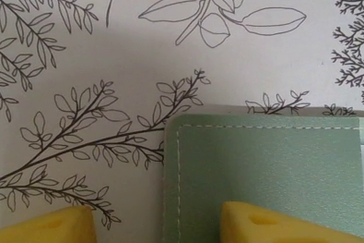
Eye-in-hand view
Question: Looking down the gripper's axis, how far ahead of the tips is the card holder @ (267, 170)? I need it in millimetres.
Answer: 11 millimeters

Question: How far is the card holder @ (267, 170) displaced sideways from the gripper fingers? I need it in millimetres.
Answer: right by 31 millimeters

Question: In the wrist camera, up or down from the end effector centerline, how far is the card holder @ (267, 170)? I need it in millimetres.
Answer: up by 7 millimeters

